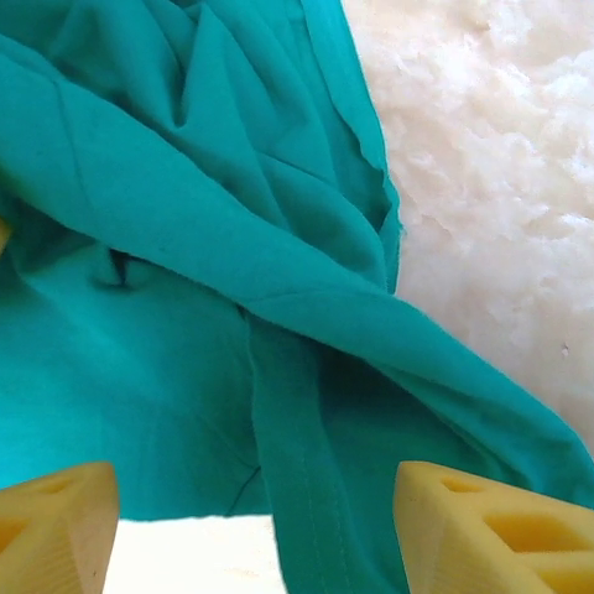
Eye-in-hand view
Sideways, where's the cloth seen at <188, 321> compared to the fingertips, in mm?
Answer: Left by 19 mm.
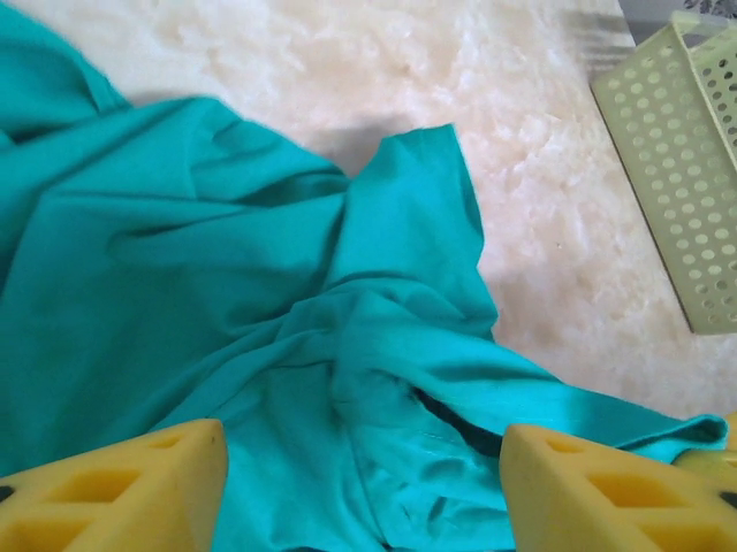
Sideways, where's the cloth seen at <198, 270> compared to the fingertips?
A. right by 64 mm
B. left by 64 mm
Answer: B
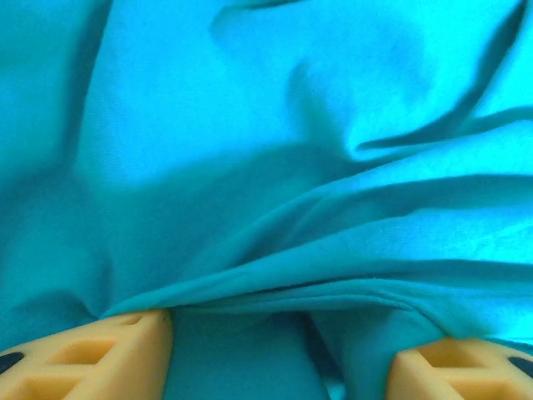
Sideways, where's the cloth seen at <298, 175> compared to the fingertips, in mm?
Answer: Right by 10 mm.
